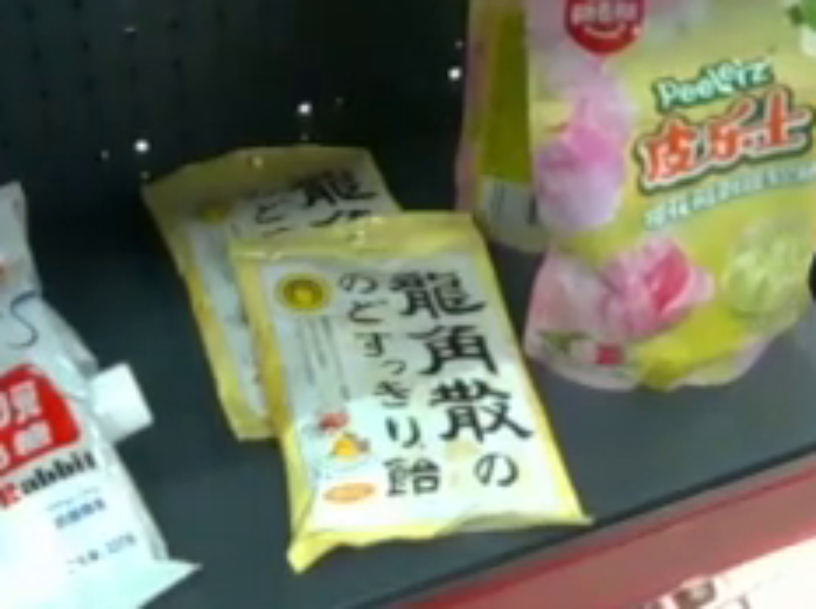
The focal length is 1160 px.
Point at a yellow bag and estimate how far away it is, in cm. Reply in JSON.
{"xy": [408, 407], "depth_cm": 52.1}
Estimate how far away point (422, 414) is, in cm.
52.1
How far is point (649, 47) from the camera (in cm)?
48.1
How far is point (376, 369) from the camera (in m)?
0.537
